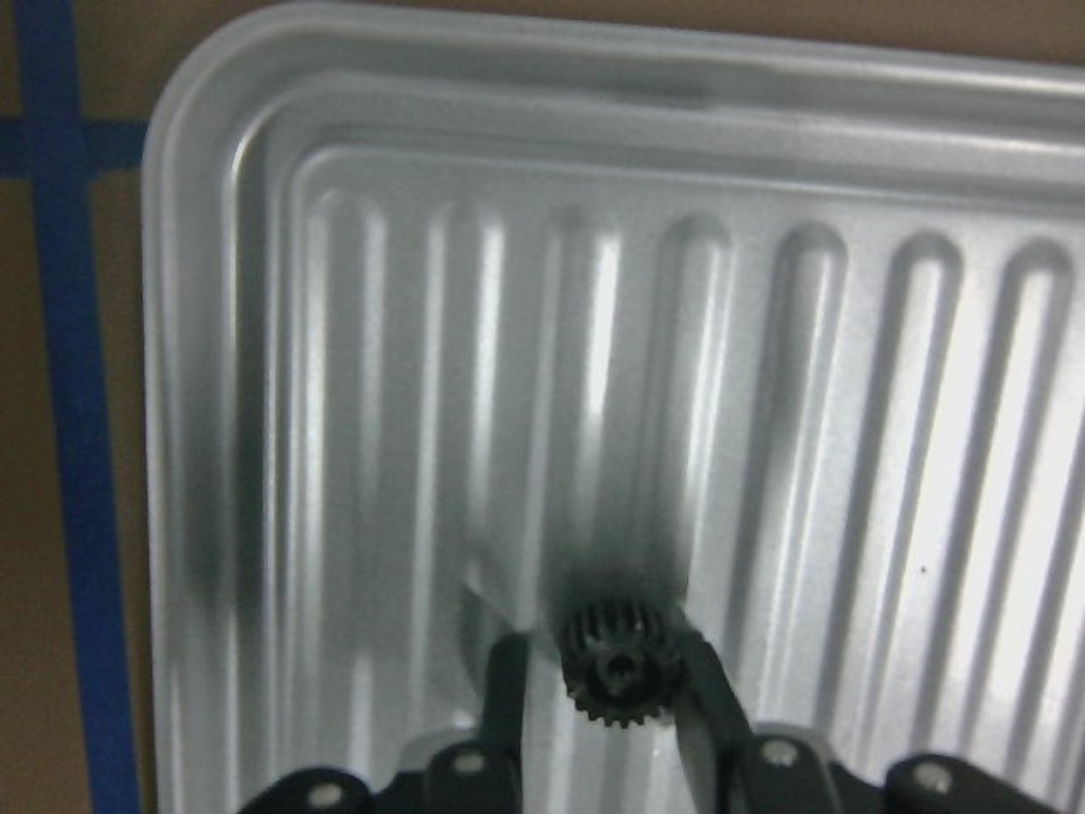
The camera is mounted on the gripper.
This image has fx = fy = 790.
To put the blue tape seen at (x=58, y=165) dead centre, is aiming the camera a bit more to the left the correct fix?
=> yes
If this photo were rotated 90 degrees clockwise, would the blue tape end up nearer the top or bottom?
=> top
